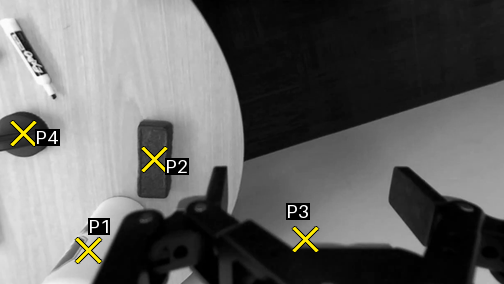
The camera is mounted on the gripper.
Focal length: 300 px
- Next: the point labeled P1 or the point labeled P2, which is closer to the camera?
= point labeled P1
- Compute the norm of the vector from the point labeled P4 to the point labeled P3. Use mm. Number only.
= 595
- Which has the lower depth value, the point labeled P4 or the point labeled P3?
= point labeled P4
